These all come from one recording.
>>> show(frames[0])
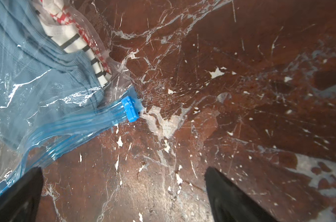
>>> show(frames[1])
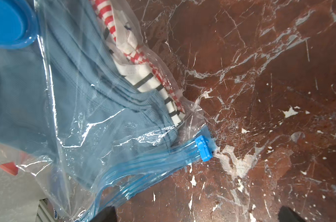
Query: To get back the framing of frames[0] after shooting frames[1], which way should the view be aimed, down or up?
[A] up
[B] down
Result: B
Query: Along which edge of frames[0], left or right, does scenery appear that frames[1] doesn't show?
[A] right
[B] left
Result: A
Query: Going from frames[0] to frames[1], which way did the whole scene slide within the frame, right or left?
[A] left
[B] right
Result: B
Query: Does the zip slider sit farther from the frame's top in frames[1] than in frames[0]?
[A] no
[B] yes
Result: B
